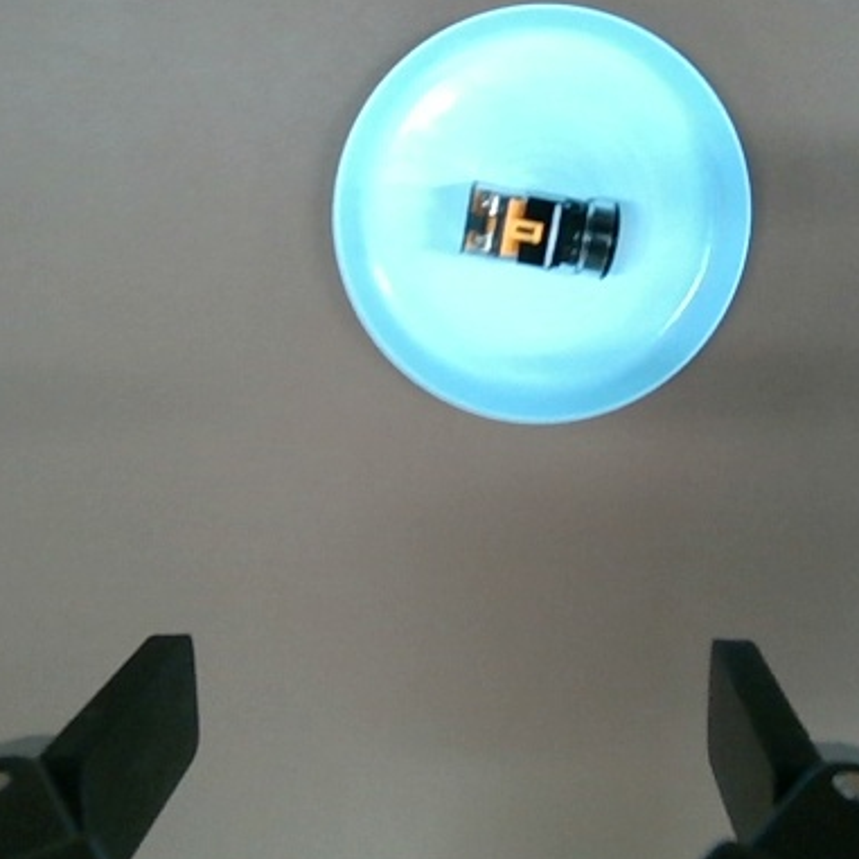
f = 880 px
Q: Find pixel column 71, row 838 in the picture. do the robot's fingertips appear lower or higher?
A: higher
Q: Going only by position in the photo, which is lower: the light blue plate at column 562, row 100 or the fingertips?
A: the fingertips
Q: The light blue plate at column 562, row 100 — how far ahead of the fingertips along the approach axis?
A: about 23.7 centimetres
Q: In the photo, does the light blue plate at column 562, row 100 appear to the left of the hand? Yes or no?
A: no
